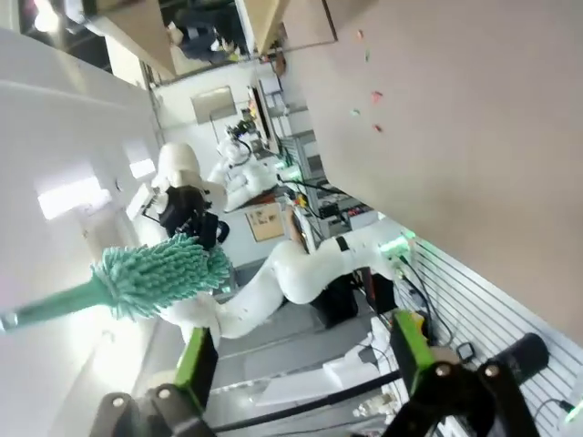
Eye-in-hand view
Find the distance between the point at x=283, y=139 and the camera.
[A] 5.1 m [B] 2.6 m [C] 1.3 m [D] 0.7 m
[B] 2.6 m
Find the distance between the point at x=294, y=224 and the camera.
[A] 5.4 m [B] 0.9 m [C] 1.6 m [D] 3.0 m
[D] 3.0 m
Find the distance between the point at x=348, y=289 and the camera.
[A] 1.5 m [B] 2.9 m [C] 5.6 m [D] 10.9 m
[B] 2.9 m
